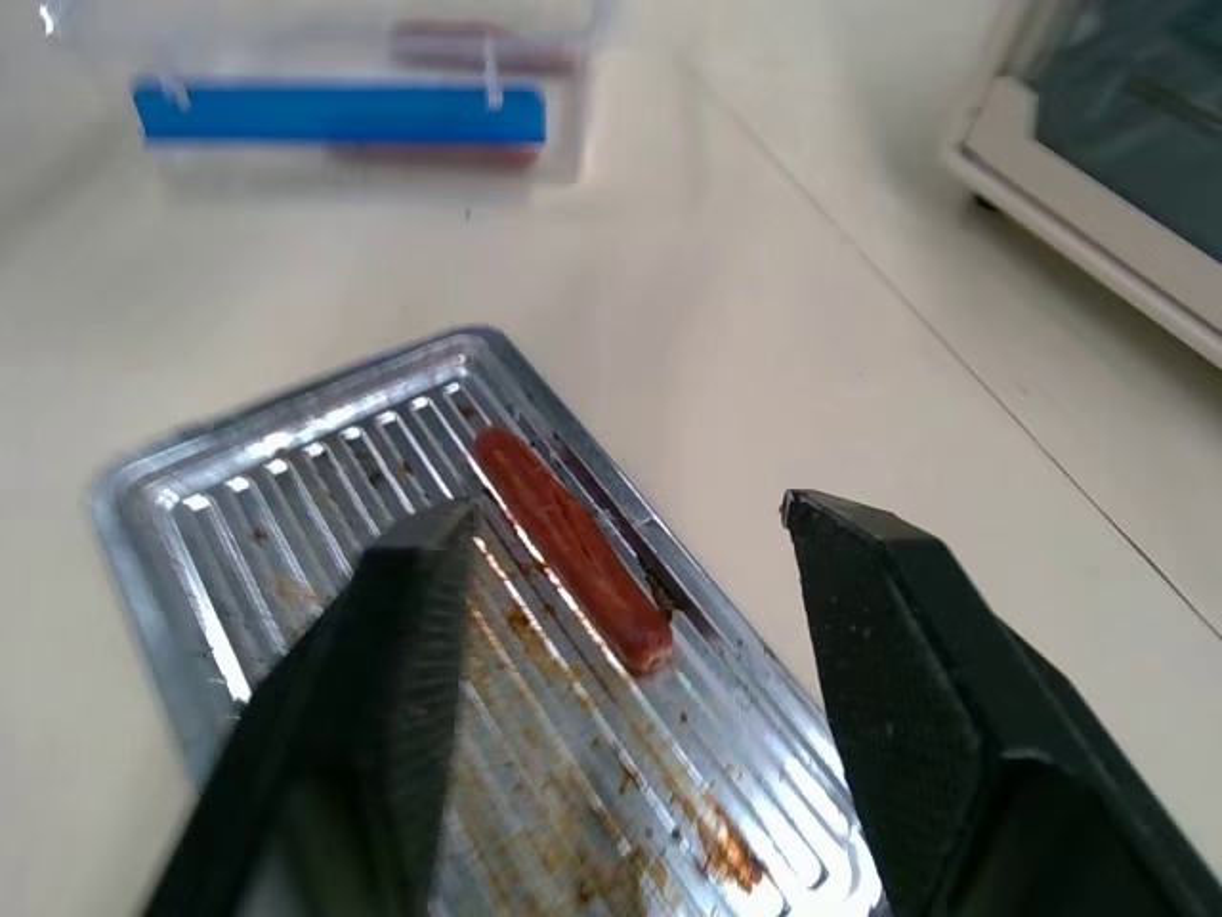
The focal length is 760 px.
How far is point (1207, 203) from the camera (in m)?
0.25
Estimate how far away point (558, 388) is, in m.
0.26
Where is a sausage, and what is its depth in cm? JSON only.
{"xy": [569, 545], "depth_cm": 21.6}
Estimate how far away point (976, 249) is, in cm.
31.5
